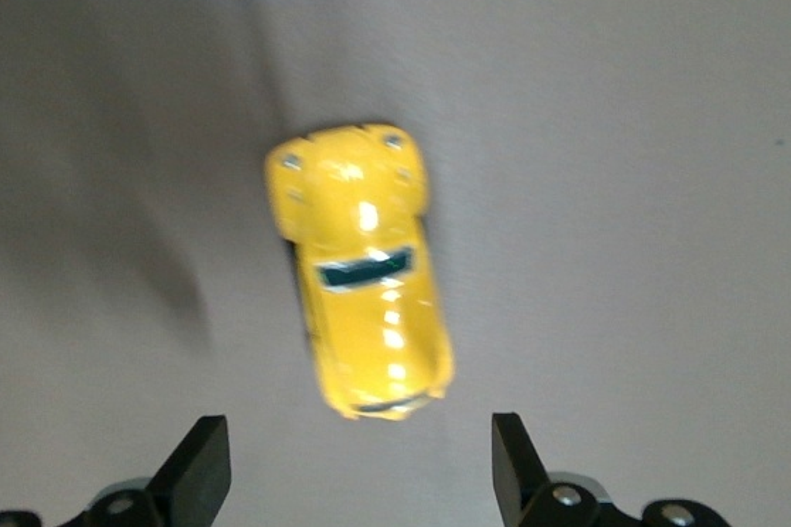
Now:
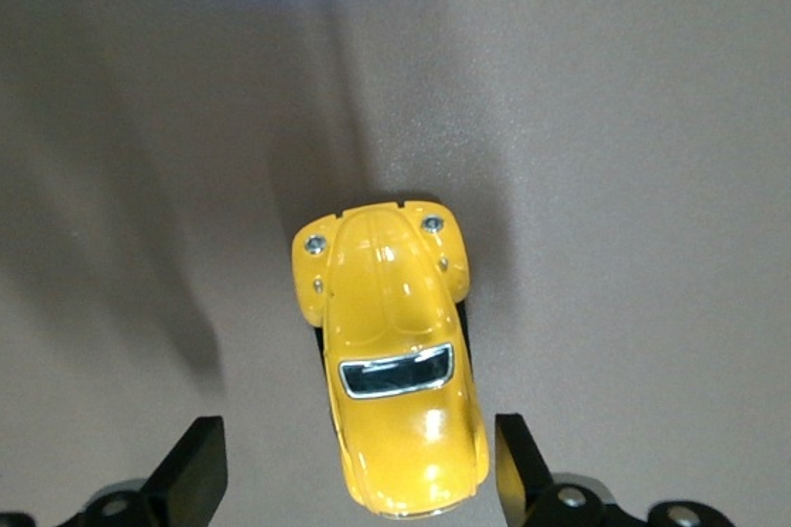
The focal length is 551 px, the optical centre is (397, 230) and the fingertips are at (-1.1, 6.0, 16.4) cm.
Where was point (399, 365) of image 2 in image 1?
[370, 265]
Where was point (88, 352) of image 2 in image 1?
[72, 316]
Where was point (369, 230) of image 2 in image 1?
[337, 146]
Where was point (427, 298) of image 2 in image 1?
[392, 204]
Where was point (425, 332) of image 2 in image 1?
[391, 234]
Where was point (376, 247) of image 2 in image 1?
[345, 160]
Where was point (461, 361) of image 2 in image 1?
[423, 263]
